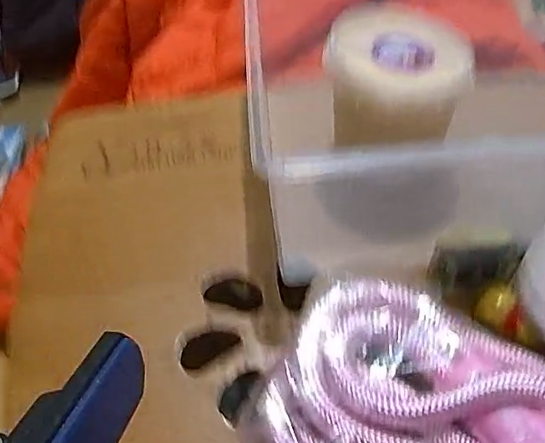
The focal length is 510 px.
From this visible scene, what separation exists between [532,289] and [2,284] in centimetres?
37.7

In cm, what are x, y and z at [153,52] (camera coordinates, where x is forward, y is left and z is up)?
(38.2, 9.7, 13.0)

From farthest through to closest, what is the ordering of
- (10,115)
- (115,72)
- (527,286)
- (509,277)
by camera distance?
(10,115)
(115,72)
(509,277)
(527,286)

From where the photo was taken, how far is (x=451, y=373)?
15.9 centimetres

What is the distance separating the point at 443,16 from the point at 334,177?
17.4 cm

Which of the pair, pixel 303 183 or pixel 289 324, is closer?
pixel 303 183

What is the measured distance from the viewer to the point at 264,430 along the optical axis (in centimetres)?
14.8

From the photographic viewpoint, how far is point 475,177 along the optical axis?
0.17 metres

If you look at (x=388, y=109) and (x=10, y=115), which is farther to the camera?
(x=10, y=115)

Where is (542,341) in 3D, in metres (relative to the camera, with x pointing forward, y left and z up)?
(0.170, -0.100, -0.047)

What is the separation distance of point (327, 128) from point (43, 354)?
0.605 feet

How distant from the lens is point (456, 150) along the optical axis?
0.16 metres

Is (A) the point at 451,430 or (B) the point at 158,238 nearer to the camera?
(A) the point at 451,430

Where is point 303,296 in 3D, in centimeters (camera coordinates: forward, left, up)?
(21.3, -1.3, -3.1)

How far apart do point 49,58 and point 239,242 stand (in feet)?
2.71

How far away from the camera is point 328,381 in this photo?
15.3 centimetres

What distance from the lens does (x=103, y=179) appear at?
10.15 inches

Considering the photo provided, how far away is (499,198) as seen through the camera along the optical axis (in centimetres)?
18.4

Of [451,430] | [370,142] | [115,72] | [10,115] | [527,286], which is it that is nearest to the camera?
[451,430]

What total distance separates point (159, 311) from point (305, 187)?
8.6cm

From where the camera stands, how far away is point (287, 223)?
0.611ft

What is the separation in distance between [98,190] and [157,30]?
25.9cm

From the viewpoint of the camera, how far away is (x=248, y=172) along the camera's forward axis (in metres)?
0.26
